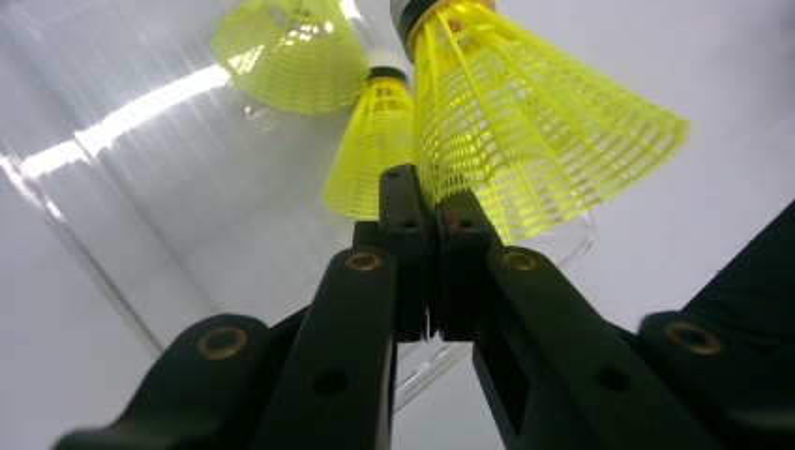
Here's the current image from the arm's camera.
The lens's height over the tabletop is twenty-two centimetres.
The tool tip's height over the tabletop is eleven centimetres.
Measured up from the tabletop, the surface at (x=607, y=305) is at zero centimetres.
